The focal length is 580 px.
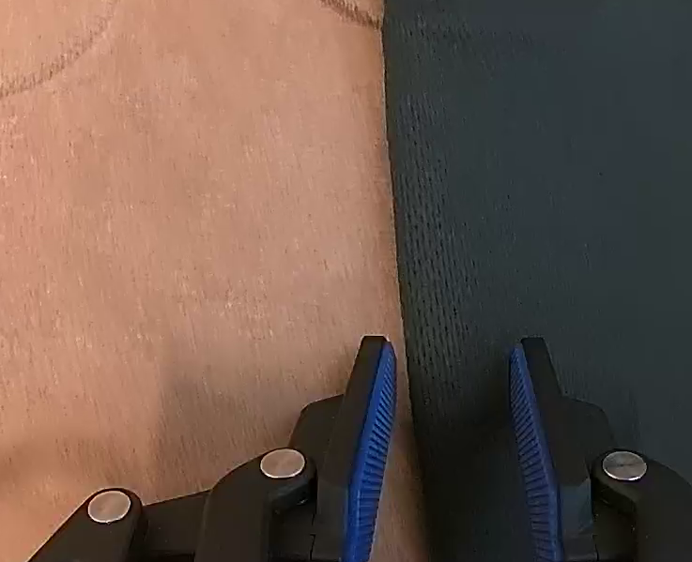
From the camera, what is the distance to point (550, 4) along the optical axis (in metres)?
0.15

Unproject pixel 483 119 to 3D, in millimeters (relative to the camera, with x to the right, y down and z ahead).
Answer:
(33, -40, 136)

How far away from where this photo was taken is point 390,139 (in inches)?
5.13

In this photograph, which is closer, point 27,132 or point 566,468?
point 566,468

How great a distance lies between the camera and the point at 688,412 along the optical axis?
14.3cm

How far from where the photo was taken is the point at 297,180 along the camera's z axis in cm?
12.4

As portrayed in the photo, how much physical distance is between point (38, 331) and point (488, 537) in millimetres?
103

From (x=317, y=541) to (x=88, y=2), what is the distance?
12.1 centimetres

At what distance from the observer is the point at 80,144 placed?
111 millimetres

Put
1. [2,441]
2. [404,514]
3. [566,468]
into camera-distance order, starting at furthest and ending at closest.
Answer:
[404,514], [2,441], [566,468]

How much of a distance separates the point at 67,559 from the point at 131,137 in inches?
3.30

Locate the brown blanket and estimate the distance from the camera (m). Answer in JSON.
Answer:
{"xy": [69, 117], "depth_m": 0.112}

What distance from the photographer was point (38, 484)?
0.10 metres

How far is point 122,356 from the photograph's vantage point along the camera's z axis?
0.11m

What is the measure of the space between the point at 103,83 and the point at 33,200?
30 millimetres

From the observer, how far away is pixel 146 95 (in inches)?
4.62

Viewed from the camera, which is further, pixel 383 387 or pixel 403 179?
pixel 403 179

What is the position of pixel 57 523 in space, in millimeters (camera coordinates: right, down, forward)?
(-58, 49, 98)
